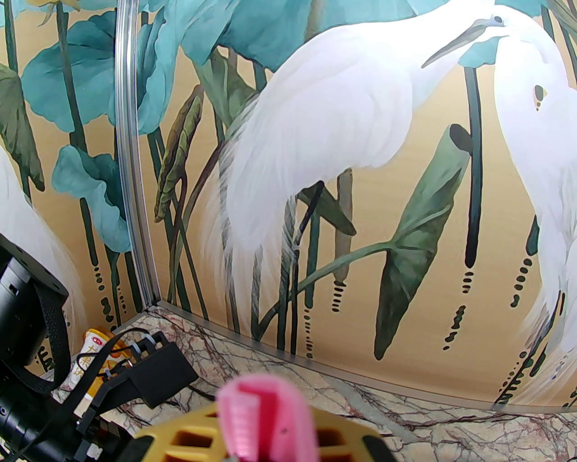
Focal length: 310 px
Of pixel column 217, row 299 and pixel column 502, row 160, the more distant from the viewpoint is pixel column 217, row 299.
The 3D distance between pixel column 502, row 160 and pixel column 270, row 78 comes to 32.6 centimetres.
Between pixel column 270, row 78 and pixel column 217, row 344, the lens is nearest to pixel column 270, row 78.
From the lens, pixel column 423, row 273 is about 35.3 centimetres away.
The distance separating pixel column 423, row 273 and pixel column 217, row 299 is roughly 38.2 centimetres.
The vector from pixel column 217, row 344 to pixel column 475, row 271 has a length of 44.5 centimetres.
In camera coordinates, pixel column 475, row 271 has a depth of 31.1 centimetres.
